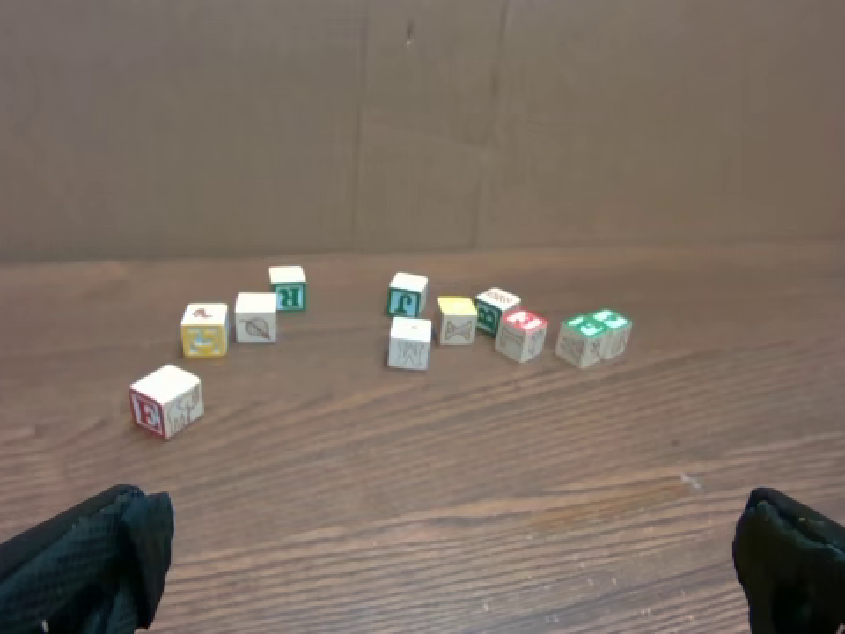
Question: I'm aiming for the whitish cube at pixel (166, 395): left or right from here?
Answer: Left, as far as I can tell.

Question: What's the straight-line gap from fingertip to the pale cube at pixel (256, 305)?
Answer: About 37.9cm.

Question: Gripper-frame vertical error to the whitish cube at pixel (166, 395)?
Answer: Move 11.8cm down.

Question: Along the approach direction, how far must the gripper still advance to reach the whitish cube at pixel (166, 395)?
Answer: The whitish cube at pixel (166, 395): 21.3cm.

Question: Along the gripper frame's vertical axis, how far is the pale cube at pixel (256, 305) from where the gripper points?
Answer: Move 11.5cm down.

